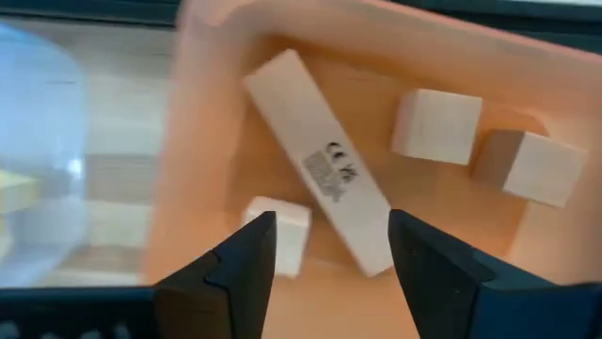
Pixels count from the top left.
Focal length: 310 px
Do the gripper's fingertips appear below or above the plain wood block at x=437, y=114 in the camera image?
Below
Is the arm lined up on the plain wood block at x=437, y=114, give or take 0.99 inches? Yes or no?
No
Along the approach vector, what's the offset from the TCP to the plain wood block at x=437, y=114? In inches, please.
1.9
